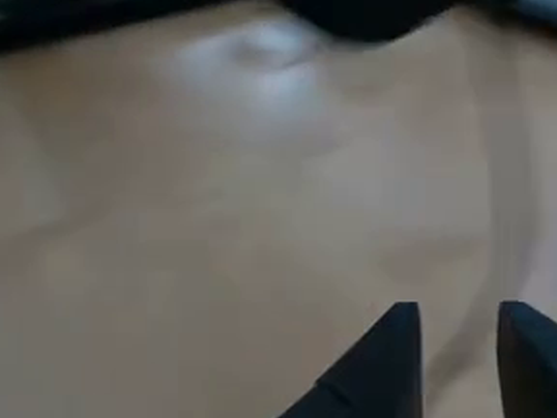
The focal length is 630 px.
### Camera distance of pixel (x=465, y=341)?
~197 mm.

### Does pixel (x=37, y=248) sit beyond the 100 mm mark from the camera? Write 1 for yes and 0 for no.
1

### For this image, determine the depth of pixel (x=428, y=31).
~426 mm.

